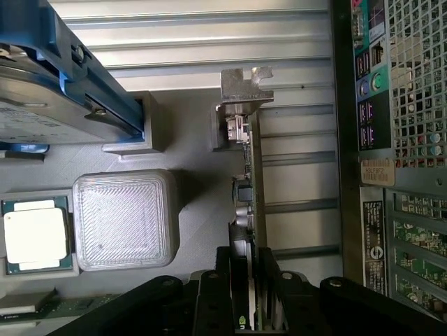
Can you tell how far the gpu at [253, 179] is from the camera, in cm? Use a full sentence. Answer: Along the camera's viewing axis, the gpu at [253, 179] is 14.8 cm out.
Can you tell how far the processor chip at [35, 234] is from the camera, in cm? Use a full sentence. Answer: Measured from the camera, the processor chip at [35, 234] is 19.4 cm away.
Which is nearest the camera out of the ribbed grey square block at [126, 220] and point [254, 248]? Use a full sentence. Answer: Between point [254, 248] and the ribbed grey square block at [126, 220], the nearer to the camera turns out to be the ribbed grey square block at [126, 220].
